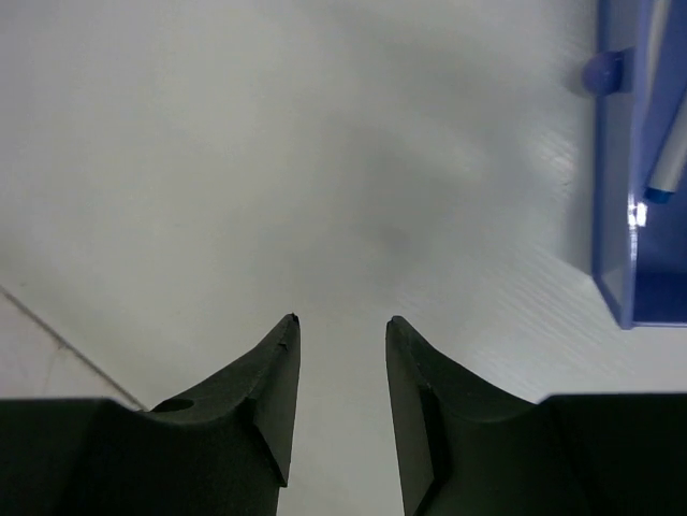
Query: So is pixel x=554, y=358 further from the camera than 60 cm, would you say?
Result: no
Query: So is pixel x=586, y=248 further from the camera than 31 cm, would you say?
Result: no
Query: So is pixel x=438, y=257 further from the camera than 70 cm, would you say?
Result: no
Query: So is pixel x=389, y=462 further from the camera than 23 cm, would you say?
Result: yes
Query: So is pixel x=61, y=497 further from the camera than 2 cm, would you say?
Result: yes
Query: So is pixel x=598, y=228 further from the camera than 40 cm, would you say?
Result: no
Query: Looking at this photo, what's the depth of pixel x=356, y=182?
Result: about 28.7 cm
